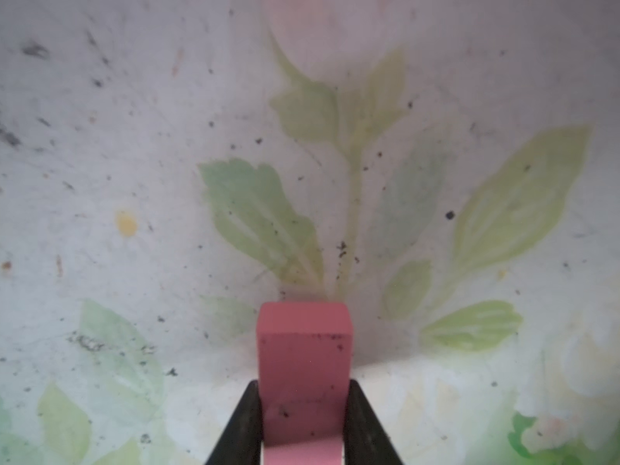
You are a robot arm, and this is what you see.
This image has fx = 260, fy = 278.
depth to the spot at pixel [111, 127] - 7.9 cm
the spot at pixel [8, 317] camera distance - 9.5 cm
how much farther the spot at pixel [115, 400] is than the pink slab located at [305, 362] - 3.1 cm
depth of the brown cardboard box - brown cardboard box not visible
